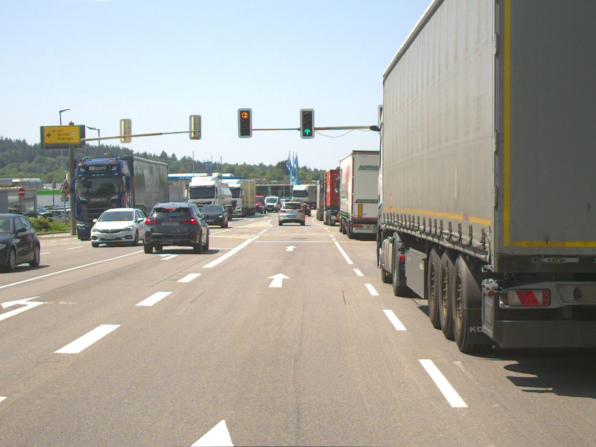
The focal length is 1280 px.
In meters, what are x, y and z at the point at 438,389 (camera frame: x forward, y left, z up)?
(10.94, -1.21, -1.41)

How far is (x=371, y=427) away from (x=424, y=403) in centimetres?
114

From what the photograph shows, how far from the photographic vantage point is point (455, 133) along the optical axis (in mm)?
14409

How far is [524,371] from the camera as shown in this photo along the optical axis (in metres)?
12.1

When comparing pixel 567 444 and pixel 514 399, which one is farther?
pixel 514 399

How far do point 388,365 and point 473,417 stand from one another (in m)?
3.06

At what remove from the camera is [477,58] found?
12435 mm

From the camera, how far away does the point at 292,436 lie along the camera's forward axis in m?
8.55

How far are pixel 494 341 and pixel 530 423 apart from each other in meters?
3.17

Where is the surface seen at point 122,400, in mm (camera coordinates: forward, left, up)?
(9987, 1376, -1378)

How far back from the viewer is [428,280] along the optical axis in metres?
18.1

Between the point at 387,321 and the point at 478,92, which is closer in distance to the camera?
the point at 478,92

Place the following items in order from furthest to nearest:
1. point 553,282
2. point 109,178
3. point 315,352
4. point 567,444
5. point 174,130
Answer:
1. point 174,130
2. point 109,178
3. point 315,352
4. point 553,282
5. point 567,444

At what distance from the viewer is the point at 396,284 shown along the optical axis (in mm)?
24721

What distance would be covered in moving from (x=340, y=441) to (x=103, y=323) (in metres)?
8.12

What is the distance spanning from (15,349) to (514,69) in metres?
6.03

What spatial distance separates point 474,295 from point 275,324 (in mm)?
3904

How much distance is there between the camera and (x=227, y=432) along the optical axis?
28.5ft

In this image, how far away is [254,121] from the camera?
197ft

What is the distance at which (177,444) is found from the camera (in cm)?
818

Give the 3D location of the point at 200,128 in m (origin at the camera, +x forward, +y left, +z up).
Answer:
(70.20, 5.35, 5.19)

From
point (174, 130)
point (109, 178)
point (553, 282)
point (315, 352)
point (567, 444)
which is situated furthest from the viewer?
point (174, 130)

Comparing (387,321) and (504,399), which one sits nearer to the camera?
(504,399)
